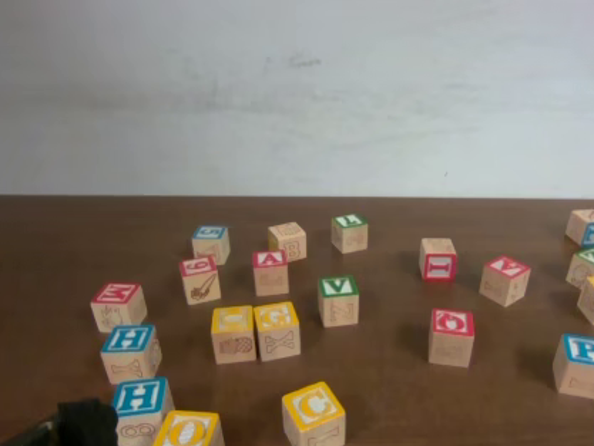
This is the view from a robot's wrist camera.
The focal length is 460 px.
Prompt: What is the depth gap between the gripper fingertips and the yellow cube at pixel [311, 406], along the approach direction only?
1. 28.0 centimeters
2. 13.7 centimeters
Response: 2

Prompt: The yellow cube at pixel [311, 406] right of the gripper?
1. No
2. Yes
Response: 1

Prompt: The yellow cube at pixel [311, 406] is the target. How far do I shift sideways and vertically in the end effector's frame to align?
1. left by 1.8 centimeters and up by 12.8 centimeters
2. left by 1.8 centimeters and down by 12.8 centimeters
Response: 2

